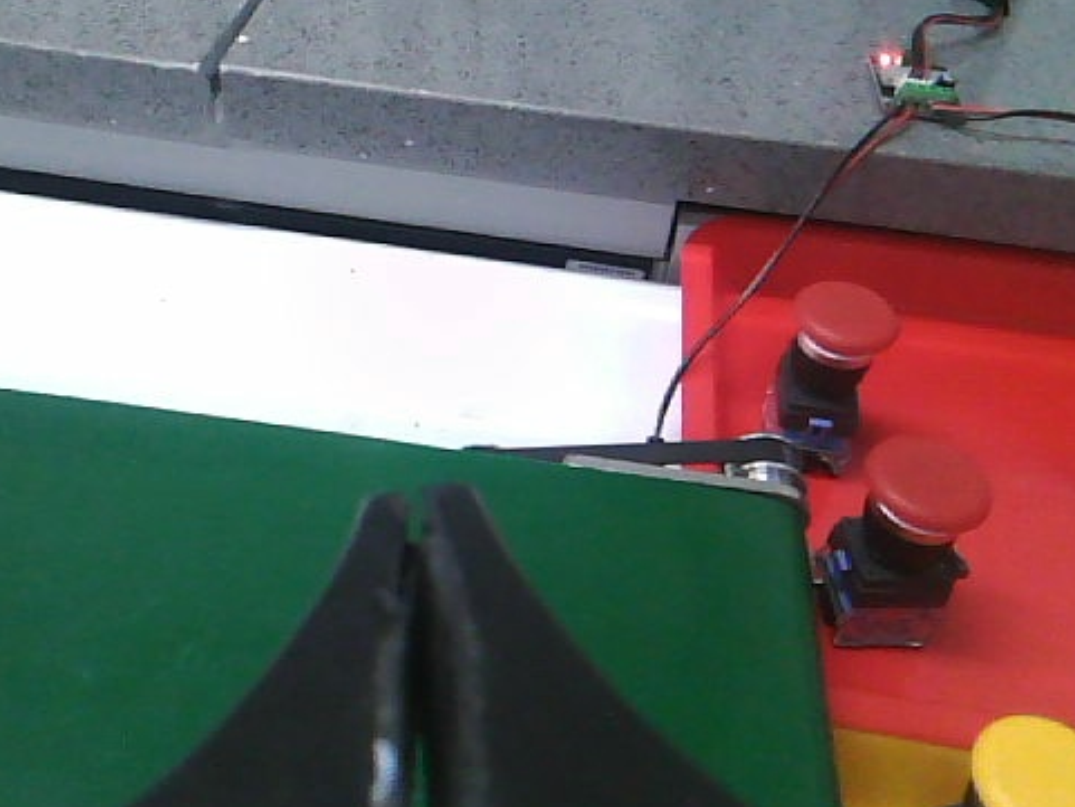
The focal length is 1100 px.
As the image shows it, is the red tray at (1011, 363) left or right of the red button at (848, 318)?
right
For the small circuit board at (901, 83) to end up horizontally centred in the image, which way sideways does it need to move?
left
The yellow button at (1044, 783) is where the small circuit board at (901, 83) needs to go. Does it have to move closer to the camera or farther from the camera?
closer
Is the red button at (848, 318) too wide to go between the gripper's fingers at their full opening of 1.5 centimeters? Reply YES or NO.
YES
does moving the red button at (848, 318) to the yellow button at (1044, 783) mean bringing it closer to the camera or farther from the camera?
closer
